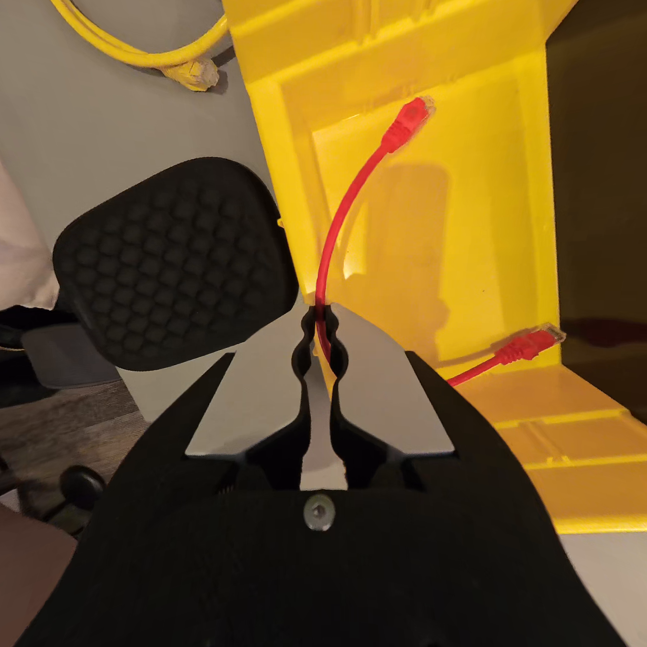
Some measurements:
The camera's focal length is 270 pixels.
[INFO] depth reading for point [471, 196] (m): 0.165
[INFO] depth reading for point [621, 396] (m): 0.141
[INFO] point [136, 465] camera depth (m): 0.062
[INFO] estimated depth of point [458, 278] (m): 0.179
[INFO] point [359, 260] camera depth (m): 0.184
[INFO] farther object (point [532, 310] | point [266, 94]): point [532, 310]
